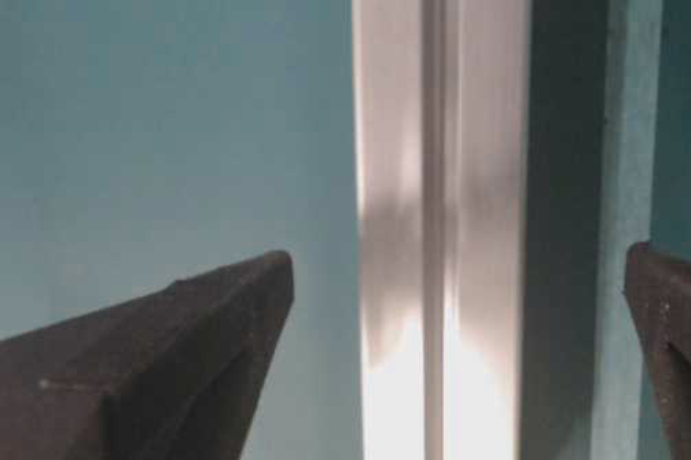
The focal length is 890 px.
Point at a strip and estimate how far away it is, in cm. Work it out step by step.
Pixel: (625, 228)
Endpoints: (600, 218), (649, 220)
Span in pixels = sqrt((649 - 600)**2 + (220 - 218)**2) = 49 px
True span ~ 1.1 cm
Distance = focal length * true span / span in pixels = 890 * 1.1 / 49 = 20.0 cm
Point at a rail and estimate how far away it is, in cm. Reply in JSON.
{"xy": [440, 228], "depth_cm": 15.2}
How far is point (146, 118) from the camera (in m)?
0.207
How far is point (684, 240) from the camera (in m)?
0.200
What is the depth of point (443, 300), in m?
0.157
